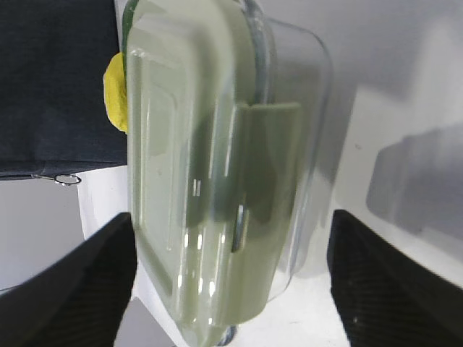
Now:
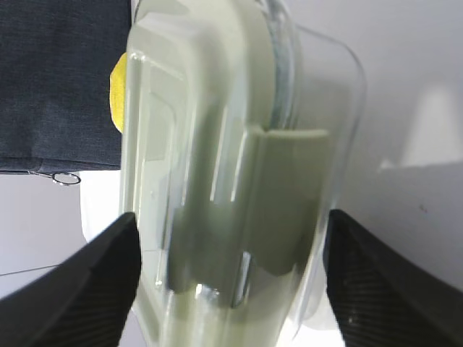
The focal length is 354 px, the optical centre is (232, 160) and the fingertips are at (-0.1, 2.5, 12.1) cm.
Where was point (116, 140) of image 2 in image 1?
[111, 138]
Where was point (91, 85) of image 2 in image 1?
[85, 89]
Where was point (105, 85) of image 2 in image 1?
[98, 88]
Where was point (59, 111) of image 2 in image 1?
[57, 115]
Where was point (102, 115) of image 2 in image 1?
[97, 116]
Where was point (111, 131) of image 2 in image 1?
[106, 131]
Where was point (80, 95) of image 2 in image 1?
[75, 99]
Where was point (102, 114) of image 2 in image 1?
[97, 115]
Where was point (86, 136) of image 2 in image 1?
[84, 136]
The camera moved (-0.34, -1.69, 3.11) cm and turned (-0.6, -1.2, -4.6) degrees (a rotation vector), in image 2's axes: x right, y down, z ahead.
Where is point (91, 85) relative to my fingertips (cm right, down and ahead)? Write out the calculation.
Match in image 1: (85, 89)
Lens distortion: small
Corrected for the turn = (85, 89) rotated by (0.6, 1.2, 4.6) degrees = (100, 75)
Shift in y = 75 - 85 = -10 px
Pixels from centre = 75 - 160 = -85 px
Depth = (focal length · move down - pixels from centre · move ahead) / shift = (354 · (-1.69) - (-85) · 3.11) / (-10) = (-598.26 - (-264.35)) / (-10) = -333.91 / (-10) = 33.4 cm
Right of the camera = (x - centre x) · depth / focal length = (91 - 232) · 33.4 / 354 = -13.3 cm
Down from the camera = (y - centre y) · depth / focal length = (85 - 160) · 33.4 / 354 = -7.1 cm
From the fingertips = (right, down, depth) - fingertips = (-13.3, -7.1, 33.4) - (-0.1, 2.5, 12.1) = (-13.2, -9.6, 21.3) cm
Between the fingers? no
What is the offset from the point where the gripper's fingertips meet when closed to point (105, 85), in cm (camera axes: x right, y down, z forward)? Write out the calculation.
Match in image 1: (98, 88)
Lens distortion: small
Corrected for the turn = (98, 88) rotated by (0.6, 1.2, 4.6) degrees = (112, 75)
Shift in y = 75 - 85 = -10 px
Pixels from centre = 75 - 160 = -85 px
Depth = (focal length · move down - pixels from centre · move ahead) / shift = (354 · (-1.69) - (-85) · 3.11) / (-10) = (-598.26 - (-264.35)) / (-10) = -333.91 / (-10) = 33.4 cm
Right of the camera = (x - centre x) · depth / focal length = (105 - 232) · 33.4 / 354 = -12.0 cm
Down from the camera = (y - centre y) · depth / focal length = (85 - 160) · 33.4 / 354 = -7.1 cm
From the fingertips = (right, down, depth) - fingertips = (-12.0, -7.1, 33.4) - (-0.1, 2.5, 12.1) = (-11.9, -9.6, 21.3) cm
Between the fingers? no
